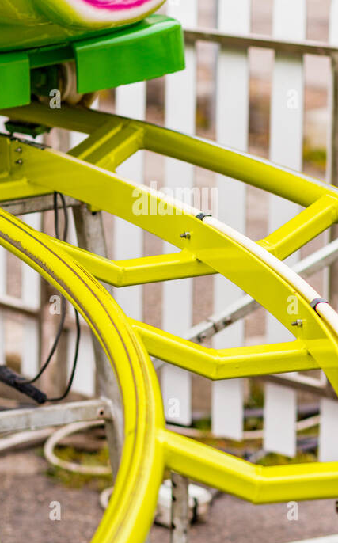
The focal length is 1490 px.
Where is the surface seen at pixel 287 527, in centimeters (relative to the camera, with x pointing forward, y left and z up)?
(431, -34, -74)

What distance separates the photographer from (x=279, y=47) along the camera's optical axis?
14.1 feet

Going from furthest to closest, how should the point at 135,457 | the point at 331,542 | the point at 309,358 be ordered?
the point at 331,542
the point at 309,358
the point at 135,457

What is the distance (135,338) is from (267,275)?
0.99 ft

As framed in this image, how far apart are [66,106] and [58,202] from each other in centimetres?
22

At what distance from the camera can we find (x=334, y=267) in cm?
430

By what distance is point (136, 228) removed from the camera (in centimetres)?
472

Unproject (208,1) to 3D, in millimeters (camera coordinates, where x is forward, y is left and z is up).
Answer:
(12337, -328, 2244)

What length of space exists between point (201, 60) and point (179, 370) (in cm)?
542

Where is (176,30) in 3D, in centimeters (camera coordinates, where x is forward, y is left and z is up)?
(333, -2, 54)

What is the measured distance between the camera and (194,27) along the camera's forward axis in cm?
467

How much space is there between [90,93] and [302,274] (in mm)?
867

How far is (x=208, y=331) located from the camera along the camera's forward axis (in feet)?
12.8

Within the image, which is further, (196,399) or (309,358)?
(196,399)

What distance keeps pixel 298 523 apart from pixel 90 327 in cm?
208

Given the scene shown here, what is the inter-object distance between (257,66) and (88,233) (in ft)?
20.7

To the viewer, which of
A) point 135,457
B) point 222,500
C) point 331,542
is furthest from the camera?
point 222,500

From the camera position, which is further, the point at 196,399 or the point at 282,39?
the point at 196,399

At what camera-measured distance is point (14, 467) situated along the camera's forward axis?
4.71m

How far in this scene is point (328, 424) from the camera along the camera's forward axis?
4.36 meters

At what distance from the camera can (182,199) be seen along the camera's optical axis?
4.31m

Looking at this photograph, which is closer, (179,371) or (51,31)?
(51,31)

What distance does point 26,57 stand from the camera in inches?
120
